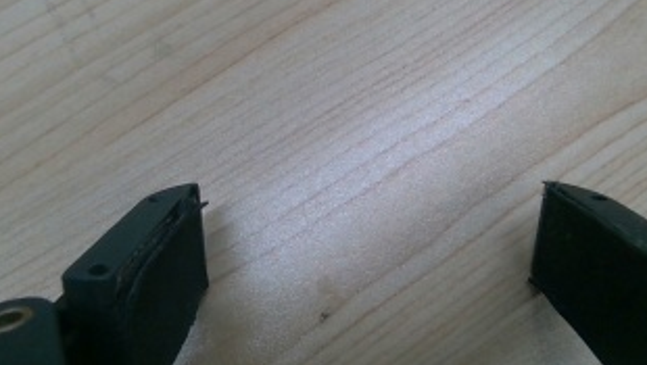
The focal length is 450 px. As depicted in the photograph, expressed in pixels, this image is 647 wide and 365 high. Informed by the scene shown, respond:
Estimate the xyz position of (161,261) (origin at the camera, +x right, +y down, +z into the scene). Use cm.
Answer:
(-2.7, 1.3, 7.5)

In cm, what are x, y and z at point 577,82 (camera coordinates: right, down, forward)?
(6.6, -2.6, 11.8)

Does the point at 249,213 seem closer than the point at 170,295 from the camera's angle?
No

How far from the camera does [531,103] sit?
0.383 ft

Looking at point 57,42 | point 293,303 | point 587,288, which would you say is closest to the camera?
point 587,288

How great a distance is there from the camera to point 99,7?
0.420 feet

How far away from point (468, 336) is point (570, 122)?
6.0 cm

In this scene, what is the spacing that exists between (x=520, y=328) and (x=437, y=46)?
74mm

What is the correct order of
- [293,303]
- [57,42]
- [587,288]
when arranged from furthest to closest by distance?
[57,42], [293,303], [587,288]

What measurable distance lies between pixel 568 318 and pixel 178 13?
0.393ft

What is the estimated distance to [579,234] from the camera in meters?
0.075

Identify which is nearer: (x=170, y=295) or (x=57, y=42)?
(x=170, y=295)

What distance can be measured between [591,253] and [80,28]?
5.31 inches

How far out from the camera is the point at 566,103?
117mm

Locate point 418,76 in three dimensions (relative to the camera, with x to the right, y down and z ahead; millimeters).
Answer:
(25, -28, 120)

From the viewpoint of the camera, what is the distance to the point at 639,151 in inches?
4.42

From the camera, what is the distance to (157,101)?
119 mm

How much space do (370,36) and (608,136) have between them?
0.066 m

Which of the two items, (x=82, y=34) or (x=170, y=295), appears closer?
(x=170, y=295)

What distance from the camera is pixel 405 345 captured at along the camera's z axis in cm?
10.1

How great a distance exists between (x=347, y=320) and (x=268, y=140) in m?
0.048

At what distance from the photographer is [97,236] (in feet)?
0.359

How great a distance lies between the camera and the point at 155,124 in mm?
117
